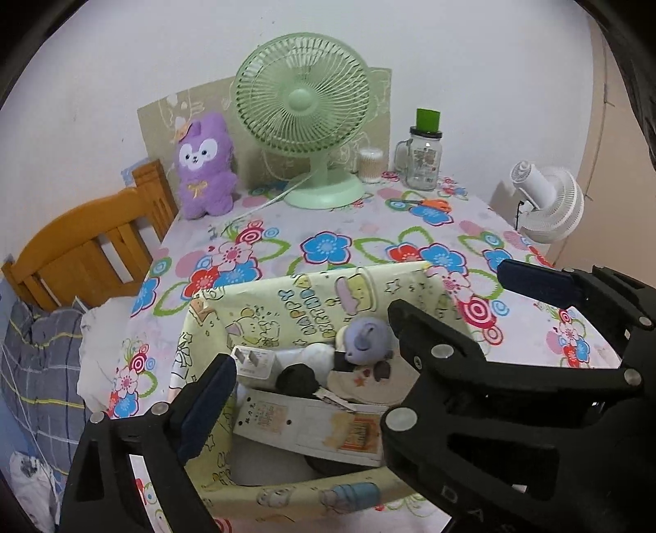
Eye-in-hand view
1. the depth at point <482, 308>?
27.7 centimeters
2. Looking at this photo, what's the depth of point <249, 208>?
48.2 centimeters
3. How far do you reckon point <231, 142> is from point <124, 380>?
46.7 centimeters
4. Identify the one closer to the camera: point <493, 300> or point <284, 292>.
point <284, 292>
